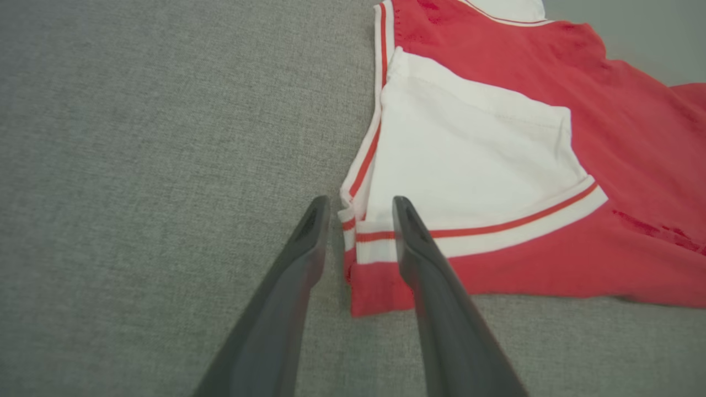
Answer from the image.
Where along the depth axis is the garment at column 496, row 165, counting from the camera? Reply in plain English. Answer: 0.156 m from the camera.
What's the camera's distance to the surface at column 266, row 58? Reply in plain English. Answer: Roughly 0.157 m.
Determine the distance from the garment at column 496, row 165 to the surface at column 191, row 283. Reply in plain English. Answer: They're about 0.165 m apart.
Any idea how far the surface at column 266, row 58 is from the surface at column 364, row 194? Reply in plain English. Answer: That's roughly 0.101 m.
